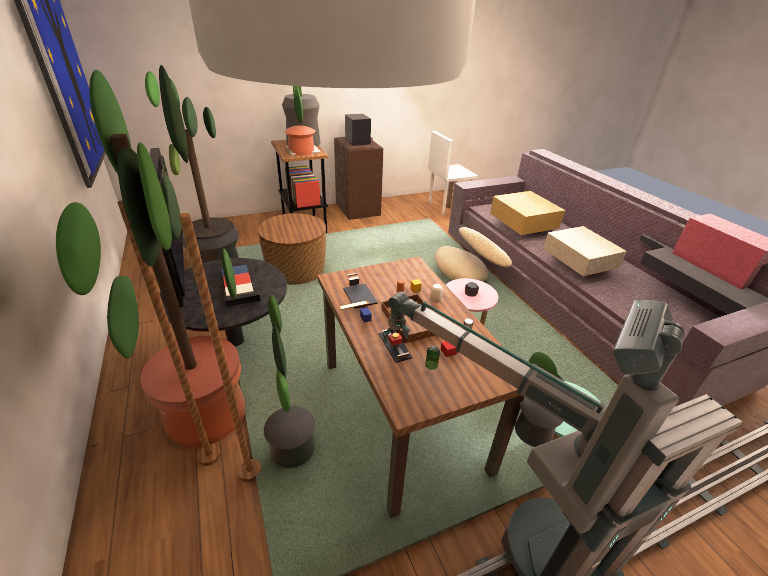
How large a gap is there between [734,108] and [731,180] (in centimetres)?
94.2

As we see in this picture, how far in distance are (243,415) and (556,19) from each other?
575.4cm

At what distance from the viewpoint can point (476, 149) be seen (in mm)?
5750

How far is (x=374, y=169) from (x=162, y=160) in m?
2.576

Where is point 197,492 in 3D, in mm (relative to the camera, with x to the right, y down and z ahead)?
(-989, 1085, 2194)

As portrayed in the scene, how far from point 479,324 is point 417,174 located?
381.1 centimetres

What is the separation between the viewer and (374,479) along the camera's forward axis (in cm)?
226.6

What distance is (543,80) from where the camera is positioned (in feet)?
18.264

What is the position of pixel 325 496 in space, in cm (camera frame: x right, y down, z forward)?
(-30.8, 109.8, 217.8)

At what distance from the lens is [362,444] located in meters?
2.441

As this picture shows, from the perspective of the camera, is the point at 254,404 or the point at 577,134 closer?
the point at 254,404

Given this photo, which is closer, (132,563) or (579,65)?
(132,563)

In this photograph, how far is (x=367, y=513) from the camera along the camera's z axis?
6.936 ft

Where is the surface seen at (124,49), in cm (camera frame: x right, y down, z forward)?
(-234.3, -215.4, 373.4)

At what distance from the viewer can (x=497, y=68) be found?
521.9 centimetres

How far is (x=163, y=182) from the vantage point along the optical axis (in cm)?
205.8

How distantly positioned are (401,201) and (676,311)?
3416 mm

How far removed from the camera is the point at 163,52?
3853mm

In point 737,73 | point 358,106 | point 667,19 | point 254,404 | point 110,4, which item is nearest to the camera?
point 254,404

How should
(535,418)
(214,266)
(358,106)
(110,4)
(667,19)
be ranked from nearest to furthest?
(535,418) < (214,266) < (110,4) < (358,106) < (667,19)

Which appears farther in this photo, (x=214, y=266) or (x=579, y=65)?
(x=579, y=65)

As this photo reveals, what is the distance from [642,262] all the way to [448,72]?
8.243 feet

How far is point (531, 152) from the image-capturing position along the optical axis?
14.367 ft
